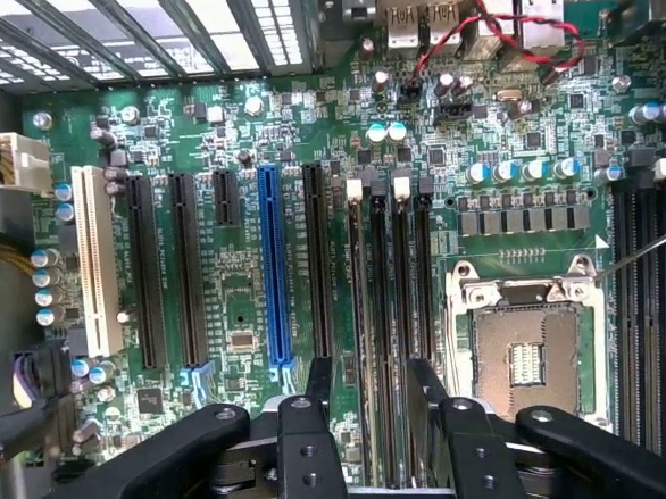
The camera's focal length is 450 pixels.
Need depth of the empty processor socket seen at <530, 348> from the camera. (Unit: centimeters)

21.0cm

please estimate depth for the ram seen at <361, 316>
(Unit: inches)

8.3in

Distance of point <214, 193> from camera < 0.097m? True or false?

false

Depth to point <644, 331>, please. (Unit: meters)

0.207m

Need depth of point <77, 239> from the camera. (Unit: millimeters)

208mm

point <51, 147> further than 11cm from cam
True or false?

true

